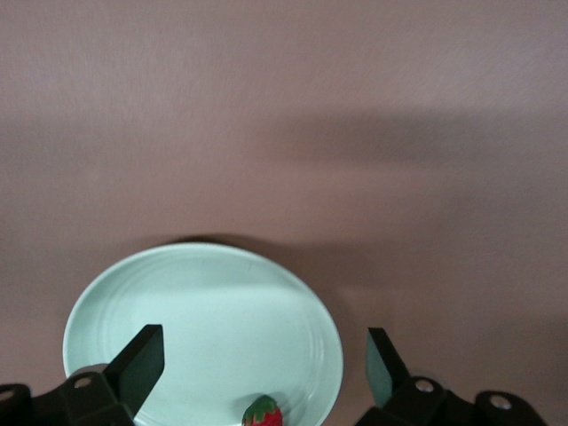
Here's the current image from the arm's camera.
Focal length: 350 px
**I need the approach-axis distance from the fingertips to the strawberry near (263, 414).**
~9.3 cm

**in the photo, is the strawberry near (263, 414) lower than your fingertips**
Yes

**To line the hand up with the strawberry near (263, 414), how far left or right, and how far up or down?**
Left by 0.8 cm / down by 10.0 cm

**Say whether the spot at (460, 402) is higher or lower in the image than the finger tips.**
Lower

